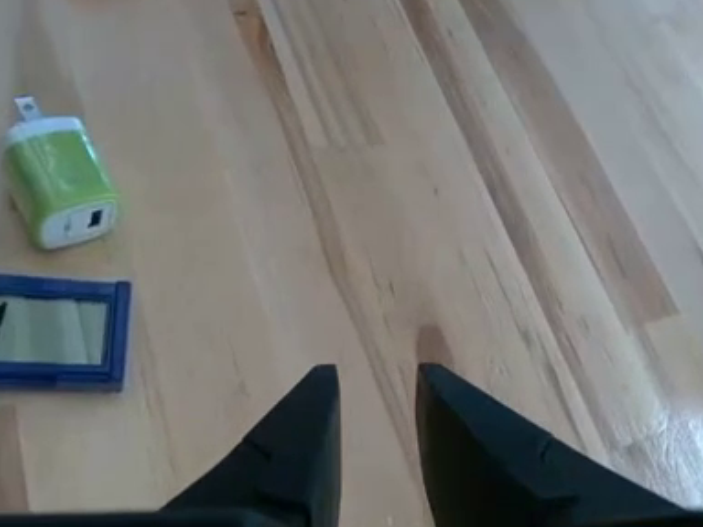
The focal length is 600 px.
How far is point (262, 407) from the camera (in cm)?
21.4
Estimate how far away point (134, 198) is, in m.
0.230
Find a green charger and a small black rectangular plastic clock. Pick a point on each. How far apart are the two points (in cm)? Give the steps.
Green charger: at (66, 198), depth ~ 19.2 cm
Small black rectangular plastic clock: at (4, 330), depth ~ 18.3 cm
Offset across the image ~ 4.5 cm
Depth offset = 19.2 - 18.3 = 0.9 cm
Distance = sqrt(offset across the image**2 + depth offset**2) = sqrt(4.5**2 + 0.9**2) = 4.6 cm
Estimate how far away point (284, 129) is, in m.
0.271
